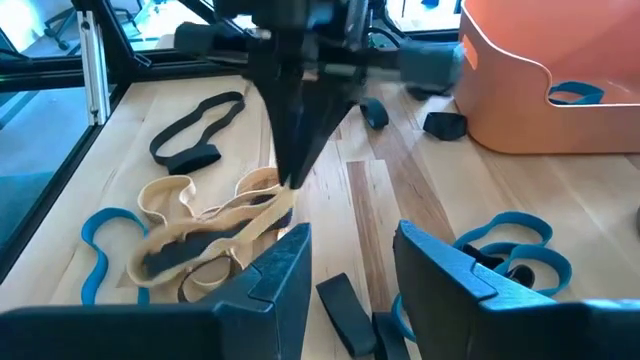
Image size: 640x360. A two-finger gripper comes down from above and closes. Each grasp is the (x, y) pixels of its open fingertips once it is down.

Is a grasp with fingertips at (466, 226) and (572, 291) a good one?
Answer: Yes

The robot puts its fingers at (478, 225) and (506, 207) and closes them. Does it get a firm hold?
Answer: No

